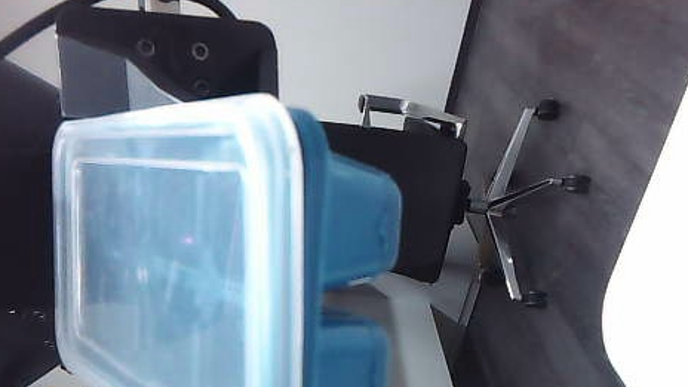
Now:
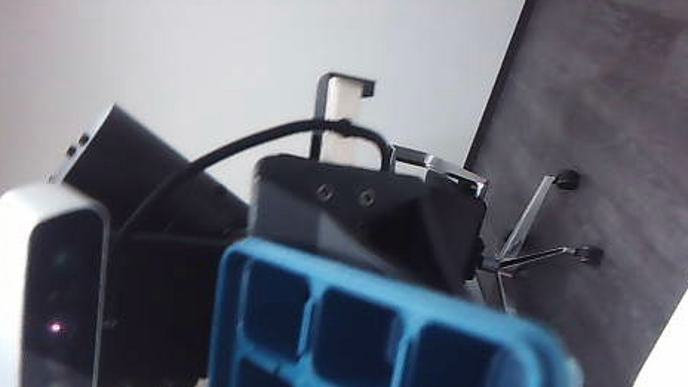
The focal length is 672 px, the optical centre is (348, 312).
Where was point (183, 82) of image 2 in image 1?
hidden
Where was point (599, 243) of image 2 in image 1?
[586, 171]
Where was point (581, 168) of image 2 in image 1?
[561, 96]
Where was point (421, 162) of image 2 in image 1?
[397, 109]
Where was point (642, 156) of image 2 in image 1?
[620, 75]
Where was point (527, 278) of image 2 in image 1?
[516, 215]
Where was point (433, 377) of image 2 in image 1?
moved
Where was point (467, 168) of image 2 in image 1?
[448, 111]
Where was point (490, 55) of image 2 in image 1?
out of view
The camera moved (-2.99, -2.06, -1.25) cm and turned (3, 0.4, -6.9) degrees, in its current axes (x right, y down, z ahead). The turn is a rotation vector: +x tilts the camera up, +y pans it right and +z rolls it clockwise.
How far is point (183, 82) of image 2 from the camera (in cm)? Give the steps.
In image 1: hidden, so can't triangulate
Estimated depth ~ 331.8 cm
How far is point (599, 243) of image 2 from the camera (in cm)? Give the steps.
In image 1: (586, 171)
Lens distortion: small
With the camera's turn undone = (586, 171) rotated by (-3, -0.4, 6.9) degrees = (592, 236)
Disparity in x = 592 - 599 = -7 px, too small to triangulate
Estimated depth ~ 206.1 cm
